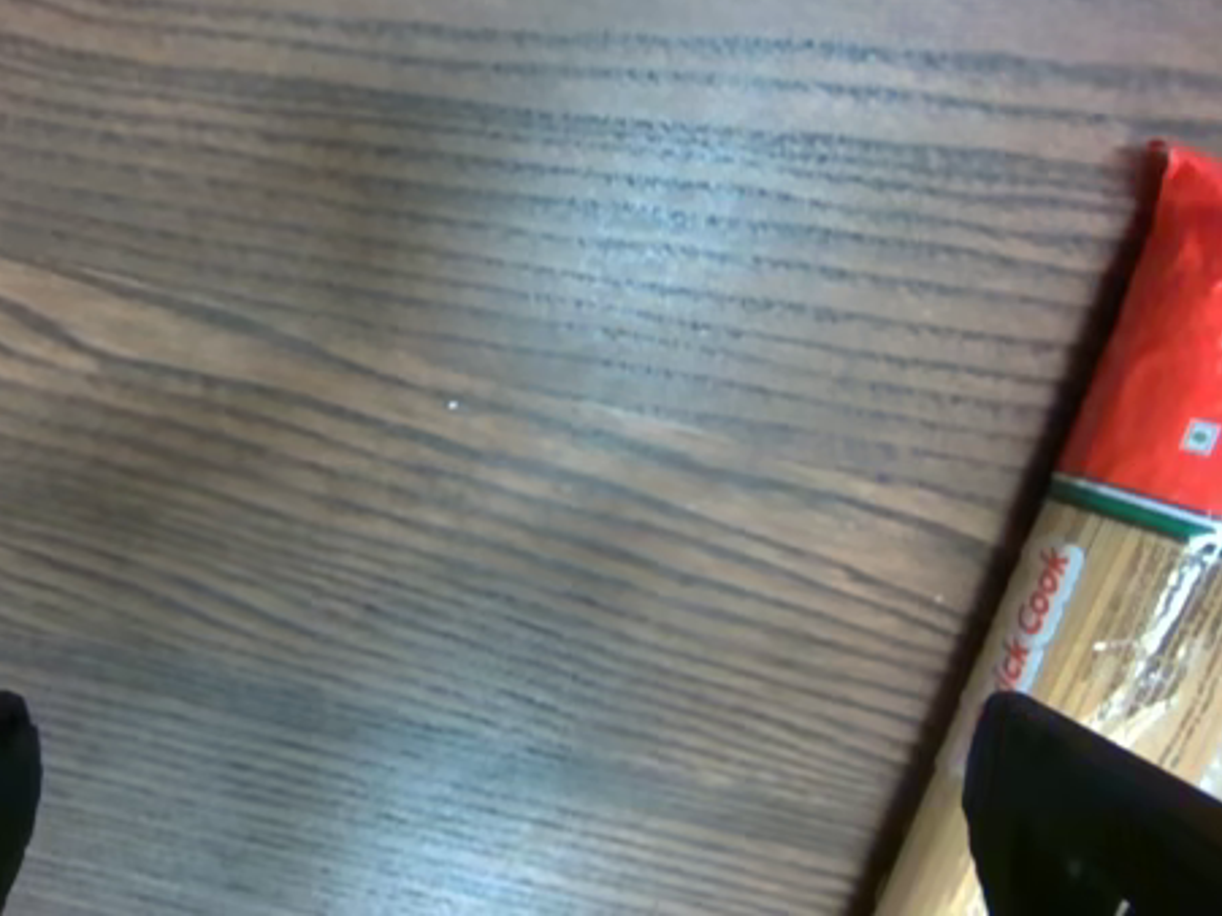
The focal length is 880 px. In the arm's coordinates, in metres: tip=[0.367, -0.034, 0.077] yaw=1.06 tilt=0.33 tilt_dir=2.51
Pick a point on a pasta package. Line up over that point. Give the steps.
Pasta package: at (1169, 627)
Going straight down, the gripper lands at: (468, 542)
Offset right in the picture ≈ 0.134 m
Offset up in the picture ≈ -0.012 m
Picture right, in the arm's axes = (cos(yaw), sin(yaw)) = (cos(1.06), sin(1.06)) = (0.489, 0.872)
Picture up, in the arm's axes = (-sin(yaw), cos(yaw)) = (-0.872, 0.489)
Move = offset right × picture right + offset up × picture up = 0.134 × (0.489, 0.872) + (-0.012) × (-0.872, 0.489) = (0.076, 0.111) m
Goal = tip + move = (0.367, -0.034) + (0.076, 0.111) = (0.443, 0.077) m
Distance to move = √(0.076² + 0.111²) = 0.135 m
Lined up to begin with (within 0.02 m)? 0.135 ≥ 0.02, so no
